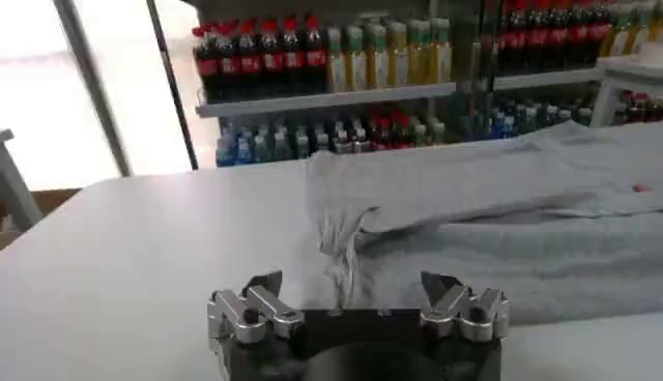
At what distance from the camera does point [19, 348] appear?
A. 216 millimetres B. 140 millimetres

A. 216 millimetres

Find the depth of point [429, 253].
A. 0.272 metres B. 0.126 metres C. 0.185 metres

A. 0.272 metres

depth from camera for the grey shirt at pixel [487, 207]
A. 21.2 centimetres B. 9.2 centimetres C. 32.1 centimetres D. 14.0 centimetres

C. 32.1 centimetres

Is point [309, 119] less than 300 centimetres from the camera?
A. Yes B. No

A. Yes

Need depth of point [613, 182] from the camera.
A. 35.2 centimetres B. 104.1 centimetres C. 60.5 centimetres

A. 35.2 centimetres

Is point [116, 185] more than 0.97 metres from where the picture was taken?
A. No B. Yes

A. No

